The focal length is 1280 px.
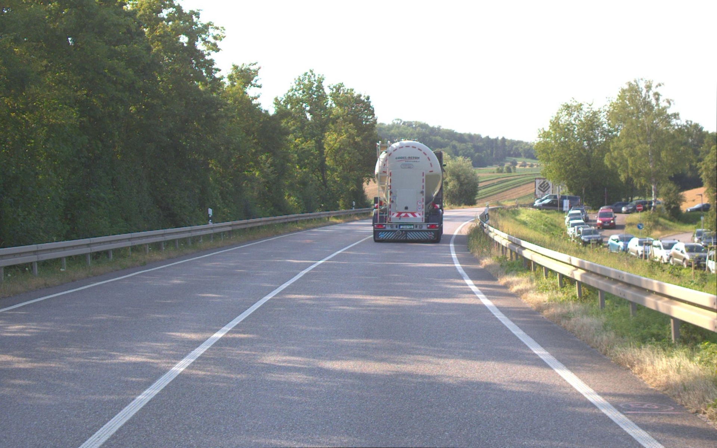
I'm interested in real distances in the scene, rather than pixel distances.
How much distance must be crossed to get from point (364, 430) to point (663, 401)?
2831 mm

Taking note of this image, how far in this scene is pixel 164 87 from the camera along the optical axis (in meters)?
42.8

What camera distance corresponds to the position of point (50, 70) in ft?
105

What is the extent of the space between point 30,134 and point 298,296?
14.3m

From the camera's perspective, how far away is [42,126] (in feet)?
113

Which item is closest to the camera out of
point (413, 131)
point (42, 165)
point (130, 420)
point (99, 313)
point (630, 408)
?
point (130, 420)

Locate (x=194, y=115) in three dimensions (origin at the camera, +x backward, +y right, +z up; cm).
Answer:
(-4537, -573, 367)

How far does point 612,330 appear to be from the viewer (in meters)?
14.9

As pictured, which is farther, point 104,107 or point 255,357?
point 104,107

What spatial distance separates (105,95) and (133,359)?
28110mm

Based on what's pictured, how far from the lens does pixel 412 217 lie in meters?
46.7

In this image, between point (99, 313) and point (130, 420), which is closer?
point (130, 420)

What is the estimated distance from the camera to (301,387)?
10.8m

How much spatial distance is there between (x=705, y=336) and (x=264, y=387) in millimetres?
4532

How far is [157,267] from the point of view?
30083 mm

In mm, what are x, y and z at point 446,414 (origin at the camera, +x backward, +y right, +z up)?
(-9503, 674, -1438)

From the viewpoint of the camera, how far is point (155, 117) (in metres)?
45.6

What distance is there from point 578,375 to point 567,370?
41 centimetres

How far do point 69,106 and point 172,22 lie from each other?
376 inches

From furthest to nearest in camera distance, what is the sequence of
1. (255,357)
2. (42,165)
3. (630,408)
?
(42,165) → (255,357) → (630,408)

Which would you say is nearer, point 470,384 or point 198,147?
point 470,384

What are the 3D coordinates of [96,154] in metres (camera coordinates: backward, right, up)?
(-38.61, -7.83, 1.97)

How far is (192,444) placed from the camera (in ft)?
27.0
